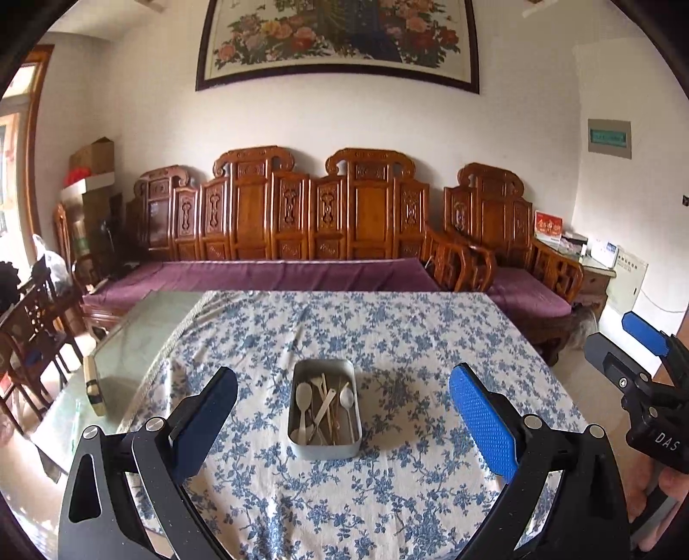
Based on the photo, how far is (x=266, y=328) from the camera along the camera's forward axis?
71.6cm

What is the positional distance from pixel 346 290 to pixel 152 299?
0.821 m

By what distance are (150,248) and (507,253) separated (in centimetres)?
241.1

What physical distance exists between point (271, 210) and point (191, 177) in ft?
2.070

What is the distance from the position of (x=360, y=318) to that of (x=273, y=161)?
3.671 feet

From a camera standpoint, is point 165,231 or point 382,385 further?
point 165,231

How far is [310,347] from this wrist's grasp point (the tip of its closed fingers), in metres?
0.542

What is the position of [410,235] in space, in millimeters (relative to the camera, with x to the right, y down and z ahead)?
(388, -336, 1492)

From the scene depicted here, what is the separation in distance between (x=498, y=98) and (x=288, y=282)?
1771 millimetres

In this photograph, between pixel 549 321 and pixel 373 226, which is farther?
pixel 373 226

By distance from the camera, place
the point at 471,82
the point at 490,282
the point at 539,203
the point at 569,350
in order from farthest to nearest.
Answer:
the point at 539,203, the point at 569,350, the point at 471,82, the point at 490,282

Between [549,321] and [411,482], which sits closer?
[411,482]

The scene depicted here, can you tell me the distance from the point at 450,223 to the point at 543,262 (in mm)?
685

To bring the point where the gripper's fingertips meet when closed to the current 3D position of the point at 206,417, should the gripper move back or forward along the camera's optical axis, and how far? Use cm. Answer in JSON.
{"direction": "back", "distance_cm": 5.0}

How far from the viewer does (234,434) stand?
0.412 m

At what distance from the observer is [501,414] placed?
7.3 cm

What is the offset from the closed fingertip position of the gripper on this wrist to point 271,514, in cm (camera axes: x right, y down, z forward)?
(-10.8, 29.6, 15.2)

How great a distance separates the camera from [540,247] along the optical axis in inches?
53.46

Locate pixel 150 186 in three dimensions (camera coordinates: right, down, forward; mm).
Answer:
(-1328, -731, 1352)

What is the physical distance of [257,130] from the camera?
51.38 inches

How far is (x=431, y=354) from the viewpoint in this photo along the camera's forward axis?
635 mm

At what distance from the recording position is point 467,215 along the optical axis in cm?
146.1

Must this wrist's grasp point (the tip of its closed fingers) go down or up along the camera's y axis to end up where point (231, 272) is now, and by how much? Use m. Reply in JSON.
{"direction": "up", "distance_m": 0.149}

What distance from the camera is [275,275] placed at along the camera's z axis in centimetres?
129.5

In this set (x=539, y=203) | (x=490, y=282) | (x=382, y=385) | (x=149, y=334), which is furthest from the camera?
(x=539, y=203)

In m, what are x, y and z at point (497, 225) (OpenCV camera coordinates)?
(0.986, -0.437, 1.466)

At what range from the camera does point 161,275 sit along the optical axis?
1.277m
